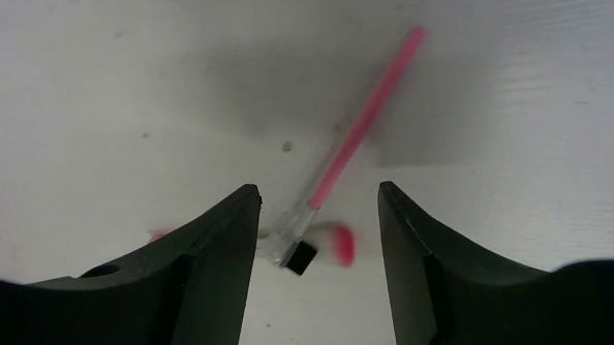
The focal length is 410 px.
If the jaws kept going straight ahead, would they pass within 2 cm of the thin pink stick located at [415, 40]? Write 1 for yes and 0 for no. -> 0
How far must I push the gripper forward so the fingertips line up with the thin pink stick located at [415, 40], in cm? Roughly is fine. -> 2
